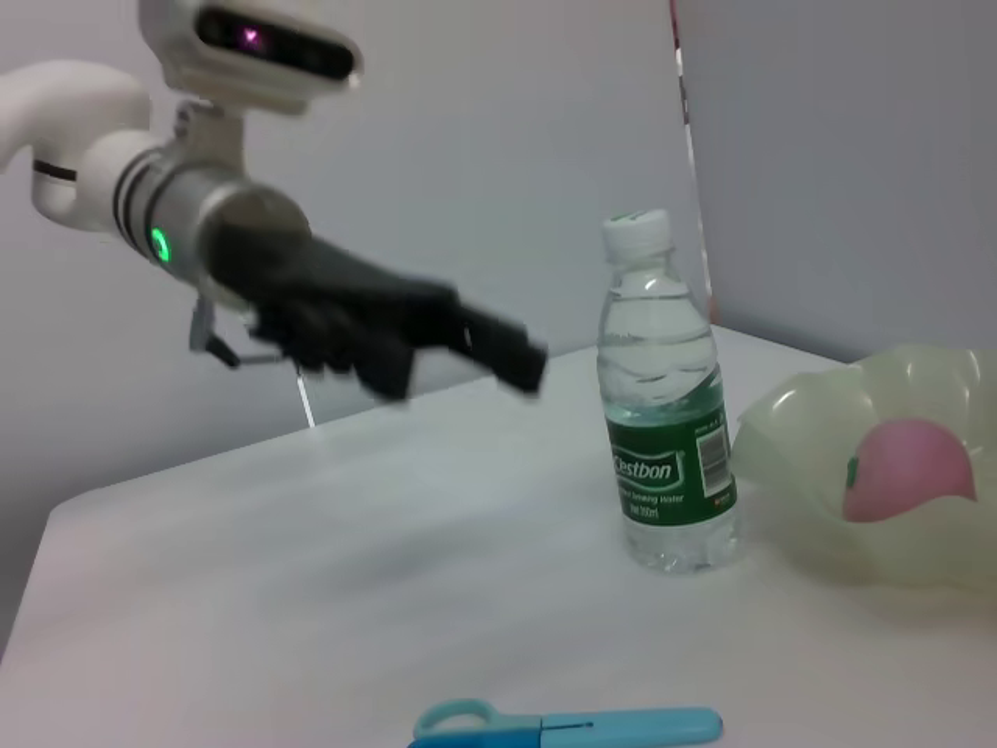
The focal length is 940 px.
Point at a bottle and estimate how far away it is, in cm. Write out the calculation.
Pixel: (665, 413)
Endpoints: (632, 215), (692, 571)
Span in the image = sqrt((692 - 632)**2 + (571 - 215)**2) = 361 px
Physical span ~ 17.8 cm
Depth = focal length * physical span / span in the image = 940 * 17.8 / 361 = 46.3 cm
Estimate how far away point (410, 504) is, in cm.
63.3
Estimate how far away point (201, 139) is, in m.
0.444
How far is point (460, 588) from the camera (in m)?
0.511
